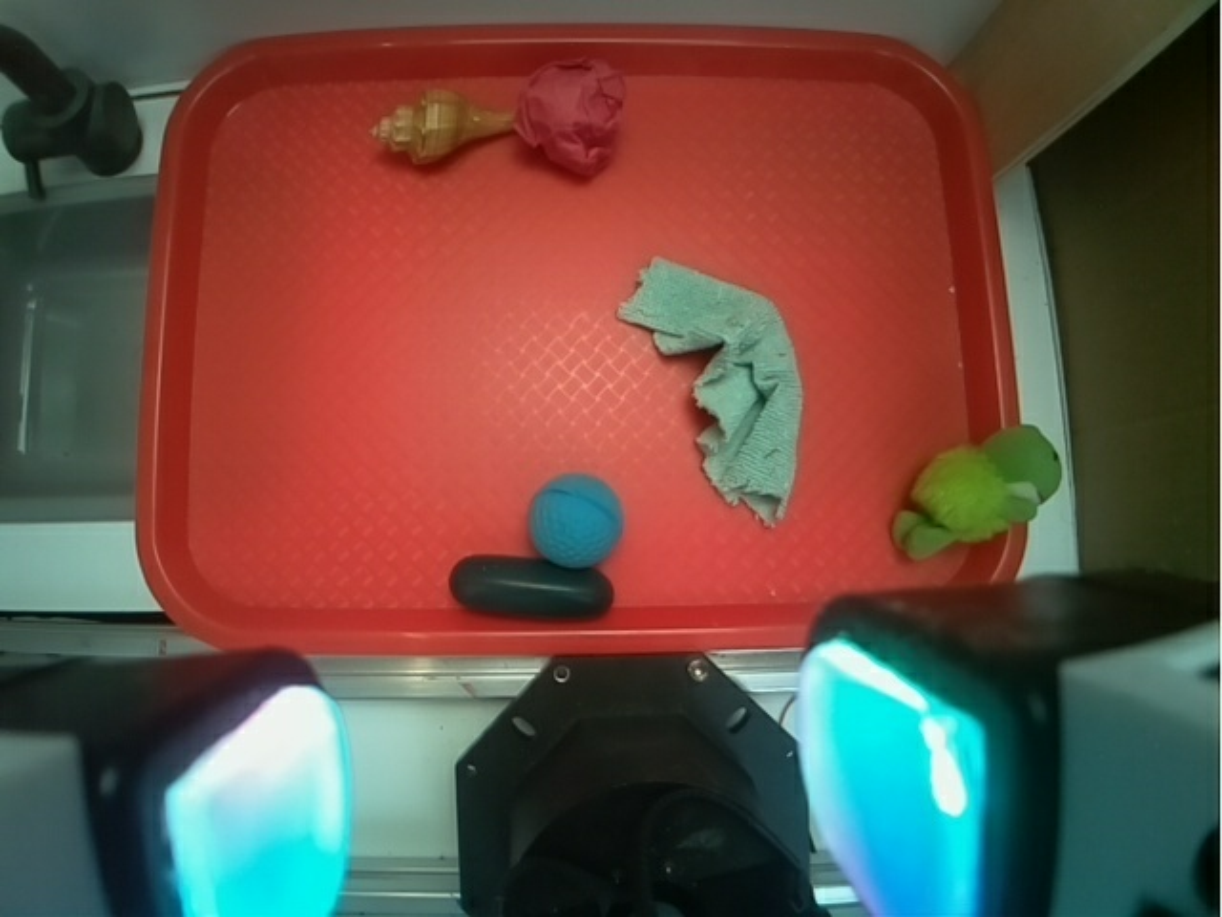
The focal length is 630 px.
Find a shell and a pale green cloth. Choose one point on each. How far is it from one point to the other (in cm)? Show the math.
Shell: pixel (434, 128), depth: about 28.3 cm
Pale green cloth: pixel (737, 390), depth: about 28.2 cm
Difference across the image: about 18.3 cm
Depth difference = 28.3 - 28.2 = 0.1 cm
Total distance = sqrt(difference across the image^2 + depth difference^2) = sqrt(18.3^2 + 0.1^2) = 18.3 cm
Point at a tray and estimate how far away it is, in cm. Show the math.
Location: (361, 383)
Edge pixels: (146, 346), (1007, 332)
Size in the image = sqrt((1007 - 146)^2 + (346 - 332)^2) = 861 px
True size: about 40.6 cm
Depth = focal length * true size / size in the image = 630 * 40.6 / 861 = 29.7 cm
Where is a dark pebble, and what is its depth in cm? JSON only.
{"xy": [533, 587], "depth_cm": 26.8}
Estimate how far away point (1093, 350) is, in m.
0.291
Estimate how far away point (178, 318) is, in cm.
28.8
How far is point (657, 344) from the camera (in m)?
0.293
